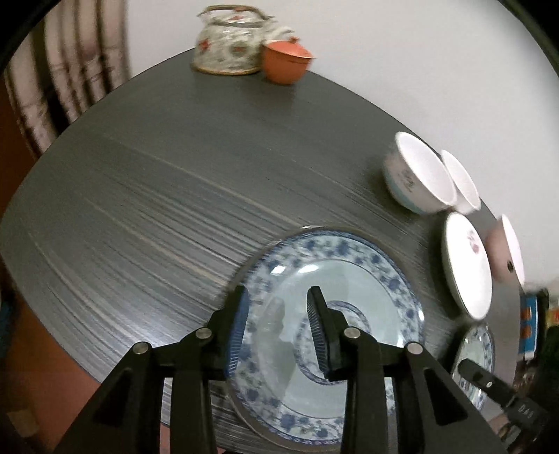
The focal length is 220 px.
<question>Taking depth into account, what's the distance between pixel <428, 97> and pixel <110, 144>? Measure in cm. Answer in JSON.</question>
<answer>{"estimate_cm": 56.4}</answer>
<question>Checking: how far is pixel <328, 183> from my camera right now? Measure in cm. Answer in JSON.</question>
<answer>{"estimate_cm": 23.0}</answer>
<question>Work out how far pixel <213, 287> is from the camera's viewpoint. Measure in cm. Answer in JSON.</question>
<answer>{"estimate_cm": 15.5}</answer>
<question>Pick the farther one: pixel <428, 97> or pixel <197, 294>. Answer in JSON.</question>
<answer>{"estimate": "pixel <428, 97>"}</answer>
